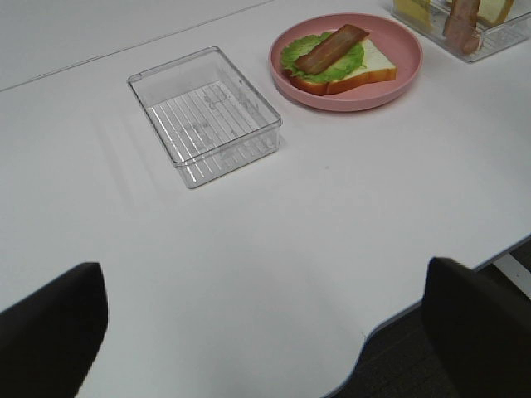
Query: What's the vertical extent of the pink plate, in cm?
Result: 3.1
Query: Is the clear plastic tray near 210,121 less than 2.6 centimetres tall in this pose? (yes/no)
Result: No.
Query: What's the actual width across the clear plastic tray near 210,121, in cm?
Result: 13.6
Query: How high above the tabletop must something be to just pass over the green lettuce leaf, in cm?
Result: 3.2
